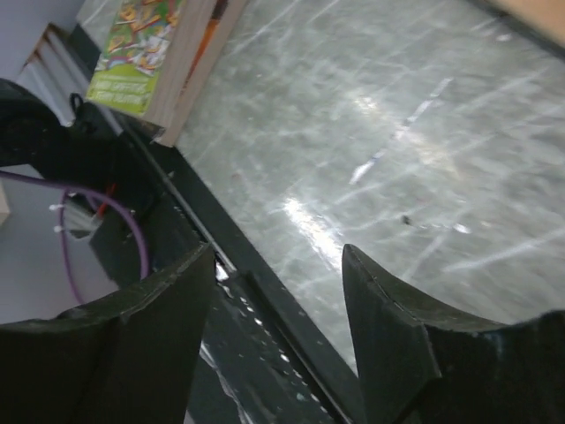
Which is the more faraway one, the surface at (37, 351) or the surface at (261, 276)?
[A] the surface at (261, 276) [B] the surface at (37, 351)
-> [A] the surface at (261, 276)
Tell me how far into the scene the surface at (292, 84) sits, measured from the camera.
[A] 326mm [B] 223mm
-> [A] 326mm
What's the straight distance from the surface at (292, 84) over to the surface at (37, 351)?
[A] 955mm [B] 179mm [C] 547mm [D] 313mm
-> [D] 313mm
Find the distance between the surface at (112, 220) and the camera.
[A] 729mm [B] 226mm [C] 1308mm [D] 406mm
-> [D] 406mm
Depth-wise, the surface at (412, 334) or the surface at (167, 206): which comes first?
[A] the surface at (412, 334) [B] the surface at (167, 206)
-> [A] the surface at (412, 334)
